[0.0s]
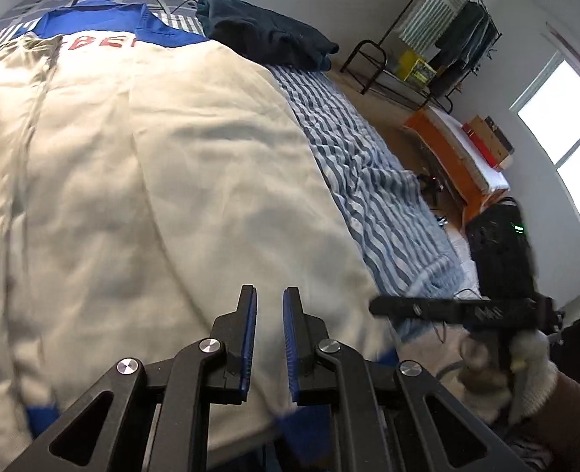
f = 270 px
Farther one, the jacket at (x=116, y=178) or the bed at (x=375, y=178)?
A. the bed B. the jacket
A. the bed
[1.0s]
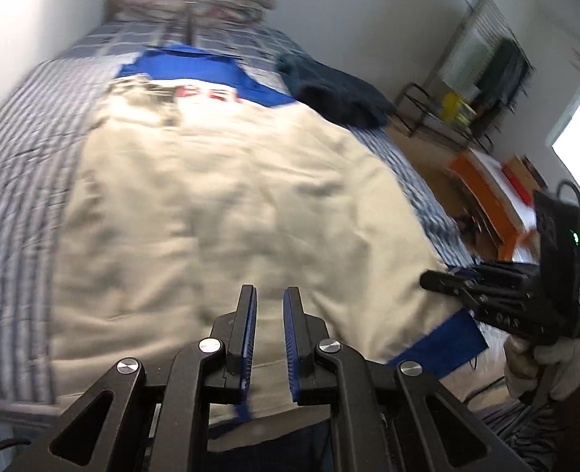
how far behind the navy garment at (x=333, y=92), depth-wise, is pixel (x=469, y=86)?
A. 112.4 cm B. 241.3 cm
A. 112.4 cm
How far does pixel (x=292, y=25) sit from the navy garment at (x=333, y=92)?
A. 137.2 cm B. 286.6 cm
A. 137.2 cm
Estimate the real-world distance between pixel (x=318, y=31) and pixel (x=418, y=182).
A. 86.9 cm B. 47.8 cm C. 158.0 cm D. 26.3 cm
C. 158.0 cm
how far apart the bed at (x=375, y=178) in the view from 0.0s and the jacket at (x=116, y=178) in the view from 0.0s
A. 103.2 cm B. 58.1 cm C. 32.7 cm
C. 32.7 cm
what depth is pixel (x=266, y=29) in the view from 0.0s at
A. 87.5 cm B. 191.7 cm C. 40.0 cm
C. 40.0 cm
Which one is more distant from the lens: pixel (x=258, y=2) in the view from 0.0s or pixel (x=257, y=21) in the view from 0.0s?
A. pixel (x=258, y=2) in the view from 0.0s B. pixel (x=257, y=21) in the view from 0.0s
A. pixel (x=258, y=2) in the view from 0.0s
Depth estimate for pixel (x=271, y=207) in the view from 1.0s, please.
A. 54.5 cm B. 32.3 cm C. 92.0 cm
B. 32.3 cm
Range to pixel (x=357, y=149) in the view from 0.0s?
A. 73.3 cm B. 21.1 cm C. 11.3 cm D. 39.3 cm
D. 39.3 cm
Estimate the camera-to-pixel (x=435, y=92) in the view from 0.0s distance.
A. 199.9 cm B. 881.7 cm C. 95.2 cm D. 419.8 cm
A. 199.9 cm
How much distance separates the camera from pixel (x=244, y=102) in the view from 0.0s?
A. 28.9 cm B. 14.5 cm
A. 28.9 cm
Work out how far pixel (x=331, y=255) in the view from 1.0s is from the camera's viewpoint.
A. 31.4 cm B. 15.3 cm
A. 31.4 cm
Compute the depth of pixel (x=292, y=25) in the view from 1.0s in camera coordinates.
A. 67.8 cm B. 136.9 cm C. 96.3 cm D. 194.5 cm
B. 136.9 cm
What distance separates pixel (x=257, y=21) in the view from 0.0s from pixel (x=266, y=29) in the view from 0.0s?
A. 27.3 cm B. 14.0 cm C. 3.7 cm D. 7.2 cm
C. 3.7 cm
